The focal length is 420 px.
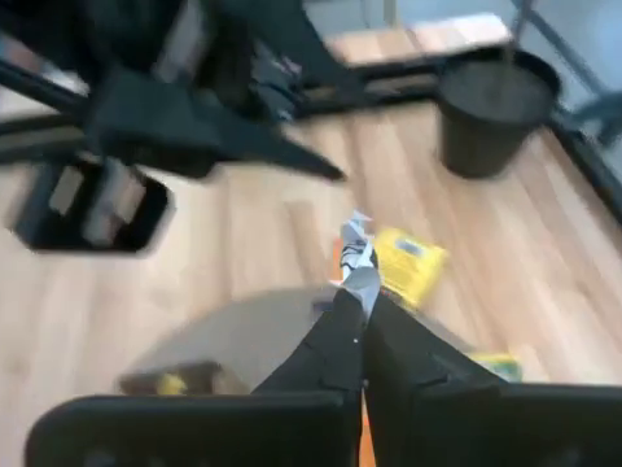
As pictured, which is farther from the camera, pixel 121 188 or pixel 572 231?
pixel 572 231

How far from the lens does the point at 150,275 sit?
0.418 meters

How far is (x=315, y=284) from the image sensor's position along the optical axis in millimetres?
397

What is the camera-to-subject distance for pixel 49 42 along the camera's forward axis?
0.159m

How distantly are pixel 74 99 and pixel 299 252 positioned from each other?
0.311m

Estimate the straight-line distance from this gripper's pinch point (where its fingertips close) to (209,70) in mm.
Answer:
116

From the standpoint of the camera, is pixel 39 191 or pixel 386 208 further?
pixel 386 208

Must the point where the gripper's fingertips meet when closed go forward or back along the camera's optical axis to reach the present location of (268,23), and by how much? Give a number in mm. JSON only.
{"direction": "forward", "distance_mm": 18}

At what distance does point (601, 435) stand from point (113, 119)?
14.5 cm

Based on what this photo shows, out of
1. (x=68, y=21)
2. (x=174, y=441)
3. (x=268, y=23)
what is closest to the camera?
(x=174, y=441)

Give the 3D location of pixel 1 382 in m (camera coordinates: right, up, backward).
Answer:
(-0.269, -0.129, -0.366)

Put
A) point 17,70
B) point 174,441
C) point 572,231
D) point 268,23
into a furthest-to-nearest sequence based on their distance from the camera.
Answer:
1. point 17,70
2. point 572,231
3. point 268,23
4. point 174,441

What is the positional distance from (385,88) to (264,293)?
317 mm

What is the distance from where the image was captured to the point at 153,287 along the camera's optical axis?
0.410 metres

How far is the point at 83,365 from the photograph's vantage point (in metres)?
0.369

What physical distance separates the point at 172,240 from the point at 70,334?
4.99 inches

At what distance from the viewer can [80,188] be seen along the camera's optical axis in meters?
0.164

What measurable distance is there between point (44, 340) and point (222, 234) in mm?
189

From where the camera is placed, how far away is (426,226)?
1.404ft

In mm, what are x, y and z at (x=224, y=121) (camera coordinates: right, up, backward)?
(-28, 36, -135)

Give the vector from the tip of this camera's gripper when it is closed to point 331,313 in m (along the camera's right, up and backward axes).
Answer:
(-0.008, 0.002, 0.020)

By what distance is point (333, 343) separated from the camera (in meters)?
0.074

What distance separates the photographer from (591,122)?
1.525 ft

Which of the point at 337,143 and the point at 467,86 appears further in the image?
the point at 337,143

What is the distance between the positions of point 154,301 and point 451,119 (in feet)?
1.096

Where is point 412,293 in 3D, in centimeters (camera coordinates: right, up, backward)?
(9.1, -5.4, -37.2)

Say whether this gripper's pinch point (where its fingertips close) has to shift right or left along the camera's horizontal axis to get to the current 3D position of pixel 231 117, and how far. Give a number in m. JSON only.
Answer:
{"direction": "left", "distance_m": 0.038}
